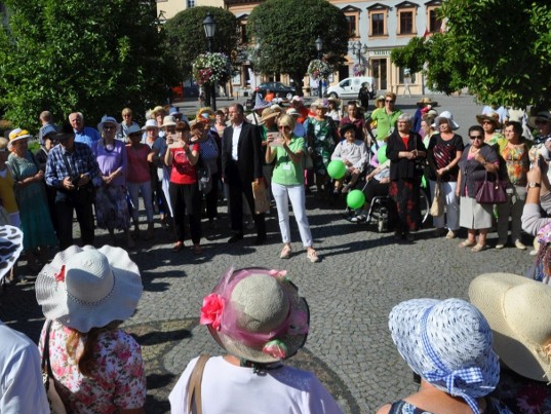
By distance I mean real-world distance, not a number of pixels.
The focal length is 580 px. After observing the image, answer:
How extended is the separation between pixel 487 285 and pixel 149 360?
3.49m

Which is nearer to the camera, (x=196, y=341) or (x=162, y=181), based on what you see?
(x=196, y=341)

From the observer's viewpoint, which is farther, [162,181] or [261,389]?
[162,181]

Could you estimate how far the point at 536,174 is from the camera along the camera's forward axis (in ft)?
18.5

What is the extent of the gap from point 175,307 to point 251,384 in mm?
4339

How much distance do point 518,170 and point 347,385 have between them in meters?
4.84

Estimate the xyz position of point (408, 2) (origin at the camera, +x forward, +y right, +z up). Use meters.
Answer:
(50.83, 11.55, 17.78)

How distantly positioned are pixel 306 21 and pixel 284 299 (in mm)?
44992

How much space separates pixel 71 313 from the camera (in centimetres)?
237

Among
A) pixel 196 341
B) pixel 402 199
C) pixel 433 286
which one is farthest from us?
pixel 402 199

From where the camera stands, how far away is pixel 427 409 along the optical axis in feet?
6.29

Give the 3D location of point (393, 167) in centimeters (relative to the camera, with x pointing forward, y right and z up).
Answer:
(847, 169, 57)

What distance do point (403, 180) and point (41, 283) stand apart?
6.63m

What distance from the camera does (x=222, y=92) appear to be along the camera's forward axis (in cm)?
5620

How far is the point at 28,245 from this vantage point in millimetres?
7310

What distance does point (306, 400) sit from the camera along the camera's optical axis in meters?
2.08

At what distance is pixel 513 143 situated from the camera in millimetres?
8227

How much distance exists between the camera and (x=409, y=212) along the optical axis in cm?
856

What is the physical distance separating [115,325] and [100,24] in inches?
459

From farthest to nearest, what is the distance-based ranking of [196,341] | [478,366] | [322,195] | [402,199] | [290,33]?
[290,33], [322,195], [402,199], [196,341], [478,366]

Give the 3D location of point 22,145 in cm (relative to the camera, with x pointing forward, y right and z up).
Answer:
(719, -324, 79)

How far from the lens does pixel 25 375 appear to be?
2096 millimetres

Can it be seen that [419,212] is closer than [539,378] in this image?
No
